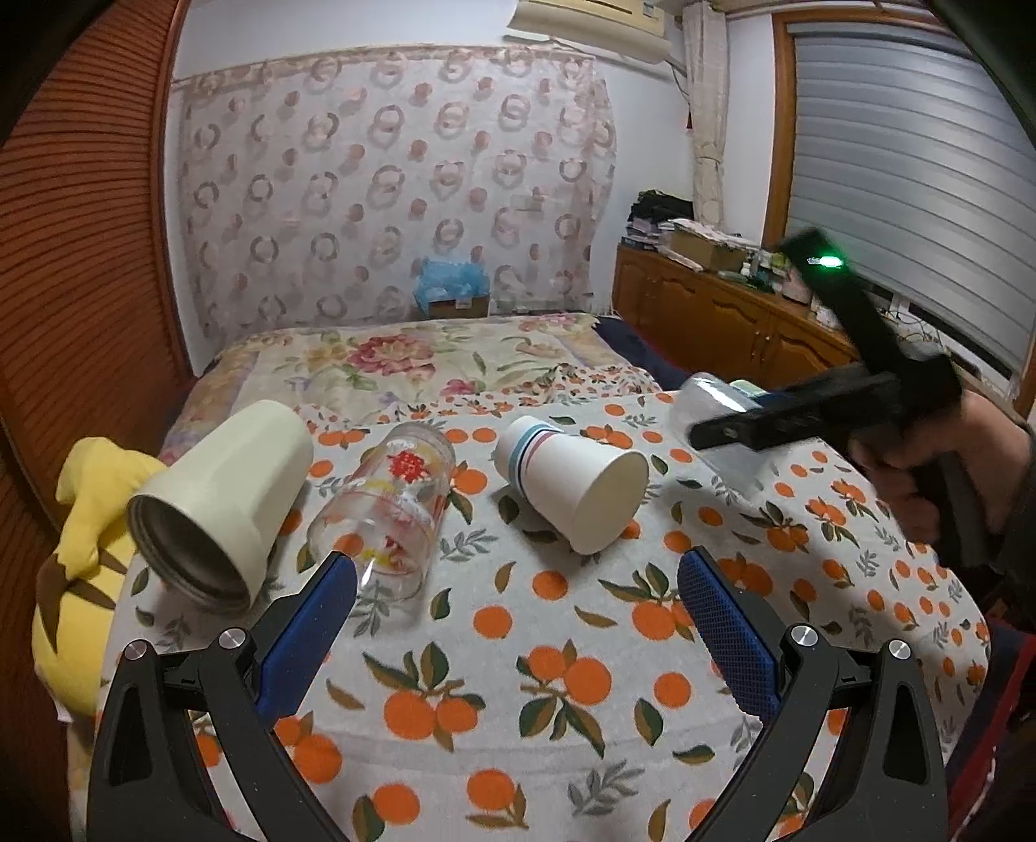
**Which side of the cream tumbler, right or left, should a spoon go if it must sit between the cream tumbler and the white paper cup in the picture?**
right

**To move the wooden cabinet near (726, 318) off the picture by the shortest route, should it be slid right or left?**
right

**When swapping the cream tumbler and the white paper cup, which object travels toward the left of the frame: the white paper cup or the cream tumbler?**
the white paper cup

